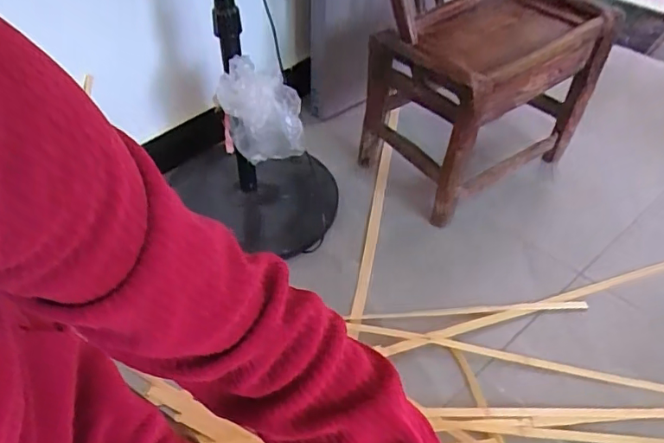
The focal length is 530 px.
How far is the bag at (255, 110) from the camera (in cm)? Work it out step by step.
Edges: (248, 57), (249, 162)
Real span: about 19.3 cm
Span in the image = sqrt((249 - 248)^2 + (162 - 57)^2) = 105 px
Depth = focal length * real span / span in the image = 530 * 19.3 / 105 = 97.4 cm
